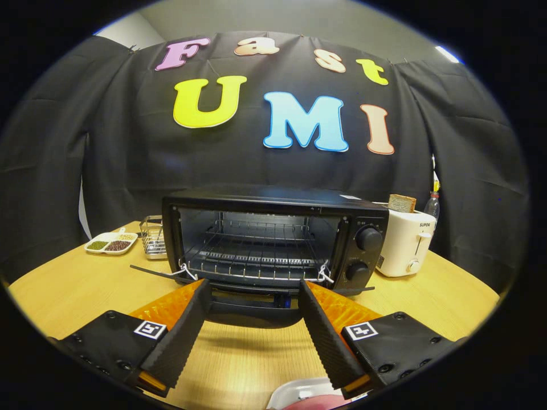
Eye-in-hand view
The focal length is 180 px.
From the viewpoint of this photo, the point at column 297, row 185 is 683 mm away.
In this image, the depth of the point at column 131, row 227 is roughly 512 mm.
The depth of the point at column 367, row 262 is 223 mm.
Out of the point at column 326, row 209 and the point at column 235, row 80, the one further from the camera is the point at column 235, row 80.
